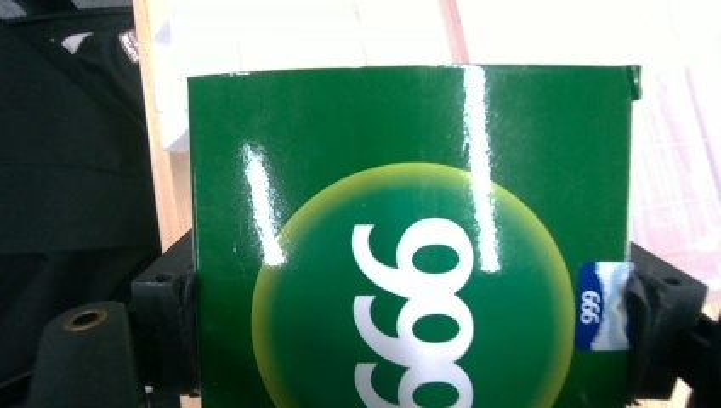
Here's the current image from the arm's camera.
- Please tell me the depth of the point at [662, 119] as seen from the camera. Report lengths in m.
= 0.302
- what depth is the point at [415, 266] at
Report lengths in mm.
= 66
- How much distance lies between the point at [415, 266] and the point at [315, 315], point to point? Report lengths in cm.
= 2.1
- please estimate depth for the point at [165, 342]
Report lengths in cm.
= 6.8
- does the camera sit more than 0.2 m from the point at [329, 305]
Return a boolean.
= False
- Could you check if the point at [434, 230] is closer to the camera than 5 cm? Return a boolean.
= False
